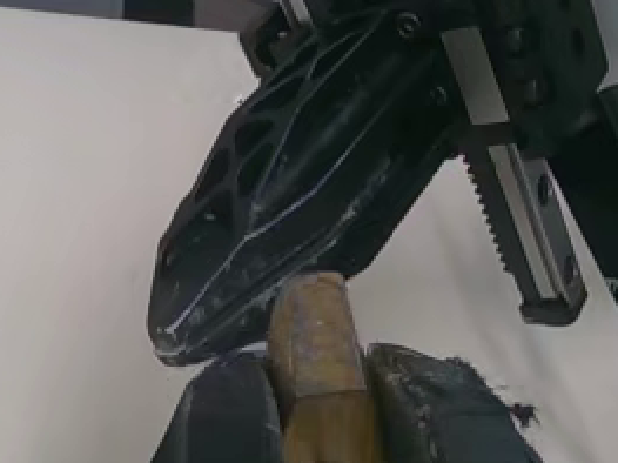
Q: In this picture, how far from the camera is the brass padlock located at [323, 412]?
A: 9.3 centimeters.
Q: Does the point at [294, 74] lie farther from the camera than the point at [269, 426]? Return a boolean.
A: True
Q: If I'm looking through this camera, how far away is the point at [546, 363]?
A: 35.0 centimeters.
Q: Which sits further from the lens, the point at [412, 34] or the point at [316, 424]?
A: The point at [412, 34].
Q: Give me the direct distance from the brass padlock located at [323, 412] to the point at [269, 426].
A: 1.5 centimeters.
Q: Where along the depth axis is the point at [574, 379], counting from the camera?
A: 34.5 centimeters.
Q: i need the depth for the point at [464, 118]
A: 16.2 centimeters.
